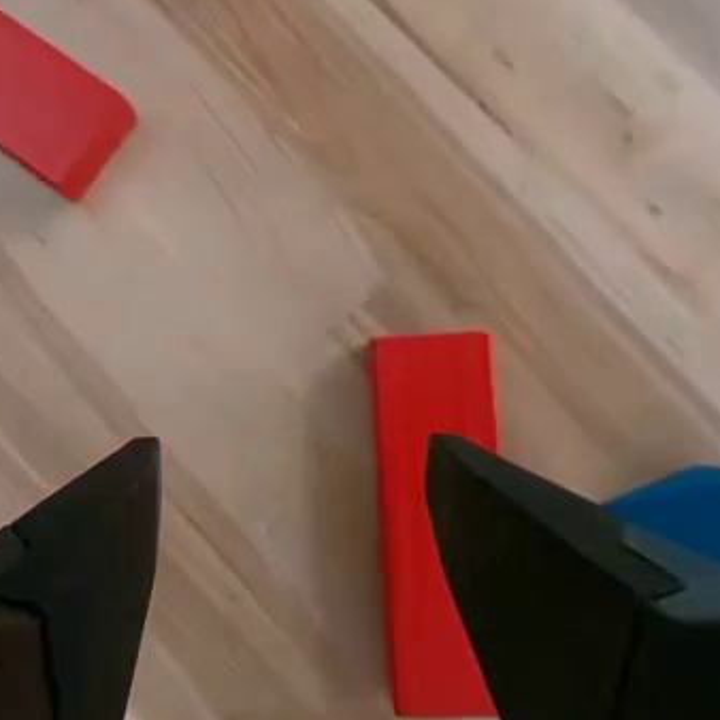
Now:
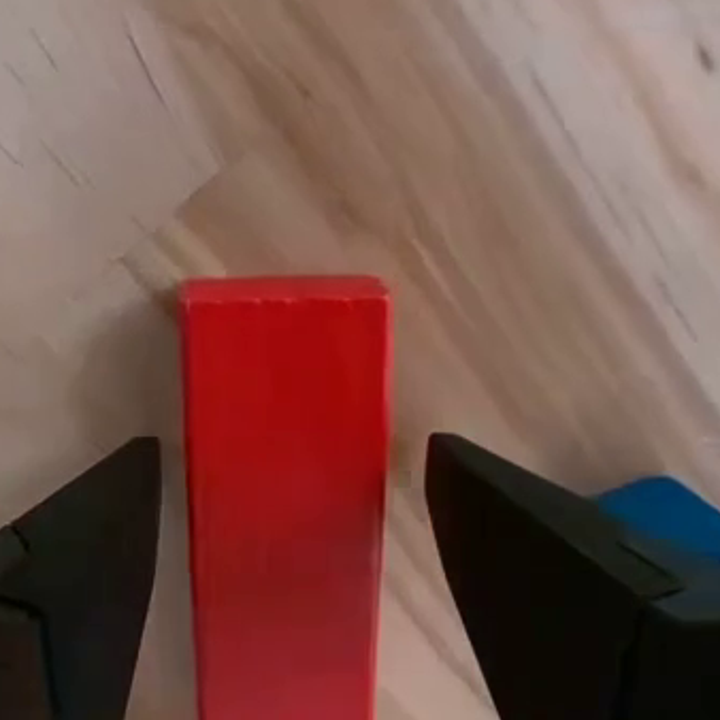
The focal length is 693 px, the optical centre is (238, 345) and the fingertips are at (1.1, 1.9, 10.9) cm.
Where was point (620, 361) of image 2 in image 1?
[647, 386]
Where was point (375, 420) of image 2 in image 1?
[490, 427]
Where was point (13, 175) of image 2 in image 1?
[271, 290]
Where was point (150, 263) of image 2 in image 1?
[346, 333]
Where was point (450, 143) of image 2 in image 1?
[513, 259]
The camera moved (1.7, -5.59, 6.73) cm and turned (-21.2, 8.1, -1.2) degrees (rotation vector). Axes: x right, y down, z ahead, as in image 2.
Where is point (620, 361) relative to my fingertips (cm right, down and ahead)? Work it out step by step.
In image 1: (647, 386)
Lens distortion: small
Corrected for the turn = (647, 386) rotated by (21.2, -8.1, 1.2) degrees = (540, 136)
Shift in y = 136 - 361 = -225 px
Pixels from centre = 136 - 345 = -209 px
Depth = (focal length * move down - pixels from centre * move ahead) / shift = (693 * (-5.59) - (-209) * 6.73) / (-225) = (-3873.87 - (-1406.57)) / (-225) = -2467.3 / (-225) = 11.0 cm
Right of the camera = (x - centre x) * depth / focal length = (620 - 238) * 11.0 / 693 = 6.1 cm
Down from the camera = (y - centre y) * depth / focal length = (361 - 345) * 11.0 / 693 = 0.3 cm
From the fingertips = (right, down, depth) - fingertips = (6.1, 0.3, 11.0) - (1.1, 1.9, 10.9) = (5.0, -1.6, 0.1) cm
Between the fingers? maybe
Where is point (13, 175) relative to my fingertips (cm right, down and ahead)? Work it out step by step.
In image 1: (271, 290)
Lens distortion: small
Corrected for the turn = (271, 290) rotated by (21.2, -8.1, 1.2) degrees = (174, 10)
Shift in y = 10 - 175 = -165 px
Pixels from centre = 10 - 345 = -335 px
Depth = (focal length * move down - pixels from centre * move ahead) / shift = (693 * (-5.59) - (-335) * 6.73) / (-165) = (-3873.87 - (-2254.55)) / (-165) = -1619.32 / (-165) = 9.8 cm
Right of the camera = (x - centre x) * depth / focal length = (13 - 238) * 9.8 / 693 = -3.2 cm
Down from the camera = (y - centre y) * depth / focal length = (175 - 345) * 9.8 / 693 = -2.4 cm
From the fingertips = (right, down, depth) - fingertips = (-3.2, -2.4, 9.8) - (1.1, 1.9, 10.9) = (-4.3, -4.3, -1.1) cm
Between the fingers? no
